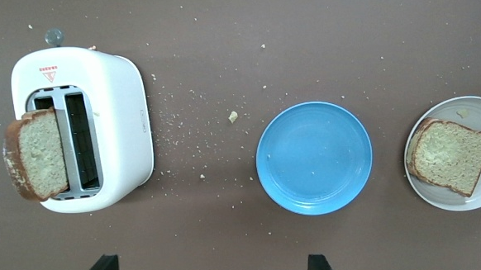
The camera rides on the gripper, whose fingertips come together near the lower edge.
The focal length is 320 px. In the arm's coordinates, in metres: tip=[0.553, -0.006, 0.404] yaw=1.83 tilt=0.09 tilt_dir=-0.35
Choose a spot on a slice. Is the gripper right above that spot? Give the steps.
Slice: at (32, 153)
Spot straight below the gripper: (241, 138)
Offset right in the picture ≈ -0.234 m
Offset up in the picture ≈ 0.018 m (measured parallel to the ground, though from here the point appears below the landing spot)
Picture right, in the arm's axes = (cos(yaw), sin(yaw)) = (cos(1.83), sin(1.83)) = (-0.256, 0.967)
Picture up, in the arm's axes = (-sin(yaw), cos(yaw)) = (-0.967, -0.256)
Move = offset right * picture right + offset up * picture up = -0.234 * (-0.256, 0.967) + 0.018 * (-0.967, -0.256) = (0.042, -0.231) m
Target = tip + move = (0.553, -0.006) + (0.042, -0.231) = (0.595, -0.237) m
Length of the move = sqrt(0.042^2 + (-0.231)^2) = 0.235 m
Lined up (within 0.02 m)? 0.235 >= 0.02, so no
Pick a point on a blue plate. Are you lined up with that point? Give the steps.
Blue plate: at (313, 153)
Spot straight below the gripper: (241, 138)
Offset right in the picture ≈ 0.126 m
Offset up in the picture ≈ -0.028 m
Picture right, in the arm's axes = (cos(yaw), sin(yaw)) = (cos(1.83), sin(1.83)) = (-0.256, 0.967)
Picture up, in the arm's axes = (-sin(yaw), cos(yaw)) = (-0.967, -0.256)
Move = offset right * picture right + offset up * picture up = 0.126 * (-0.256, 0.967) + (-0.028) * (-0.967, -0.256) = (-0.005, 0.129) m
Target = tip + move = (0.553, -0.006) + (-0.005, 0.129) = (0.548, 0.123) m
Length of the move = sqrt((-0.005)^2 + 0.129^2) = 0.129 m
Lined up (within 0.02 m)? 0.129 >= 0.02, so no
